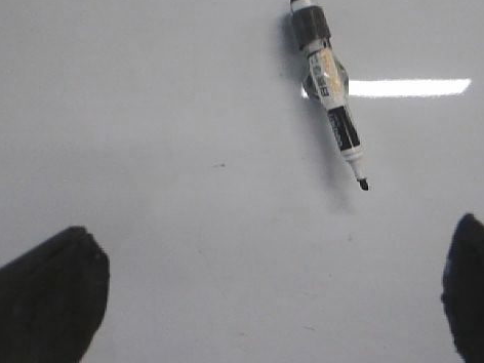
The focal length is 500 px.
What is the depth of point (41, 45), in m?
0.348
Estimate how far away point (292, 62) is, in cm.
35.3
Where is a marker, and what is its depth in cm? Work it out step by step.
Location: (325, 82)
Opposite edges: (313, 97), (347, 85)
Size in the image = √((347 − 313)² + (97 − 85)²) = 36 px
Physical size ≈ 2.5 cm
Depth = focal length × physical size / size in the image = 500 × 2.5 / 36 = 34.7 cm
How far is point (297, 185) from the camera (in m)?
0.356
